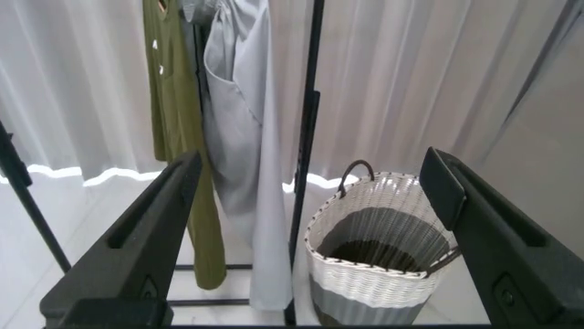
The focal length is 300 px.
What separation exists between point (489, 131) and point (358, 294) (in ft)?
4.182

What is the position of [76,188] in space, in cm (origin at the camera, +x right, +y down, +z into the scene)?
(-98.4, 11.3, 133.5)

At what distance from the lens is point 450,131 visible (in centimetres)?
147.3

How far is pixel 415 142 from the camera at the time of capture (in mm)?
1482

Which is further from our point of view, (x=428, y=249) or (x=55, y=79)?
(x=55, y=79)

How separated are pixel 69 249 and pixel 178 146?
0.863 metres

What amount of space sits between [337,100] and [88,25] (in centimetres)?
103.1

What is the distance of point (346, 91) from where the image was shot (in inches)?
51.74

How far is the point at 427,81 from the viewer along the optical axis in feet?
4.258

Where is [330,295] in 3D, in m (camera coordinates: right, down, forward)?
(0.105, 0.343, 0.765)

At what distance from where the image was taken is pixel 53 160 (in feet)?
4.646

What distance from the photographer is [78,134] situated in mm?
1338

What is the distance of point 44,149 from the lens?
4.555 feet

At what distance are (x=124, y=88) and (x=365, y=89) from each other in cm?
104.4

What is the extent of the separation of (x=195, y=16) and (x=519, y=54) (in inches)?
56.42

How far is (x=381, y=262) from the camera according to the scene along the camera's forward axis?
1079 mm

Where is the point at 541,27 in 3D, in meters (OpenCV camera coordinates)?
(1.063, -0.575, 1.230)

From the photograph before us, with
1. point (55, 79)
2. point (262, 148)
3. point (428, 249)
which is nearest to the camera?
point (262, 148)

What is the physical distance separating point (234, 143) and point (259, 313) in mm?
658

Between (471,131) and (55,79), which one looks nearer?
(55,79)

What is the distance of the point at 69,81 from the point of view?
1.216 metres

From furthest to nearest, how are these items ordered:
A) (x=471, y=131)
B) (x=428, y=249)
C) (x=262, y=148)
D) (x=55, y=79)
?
(x=471, y=131), (x=55, y=79), (x=428, y=249), (x=262, y=148)

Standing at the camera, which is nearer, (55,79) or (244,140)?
(244,140)
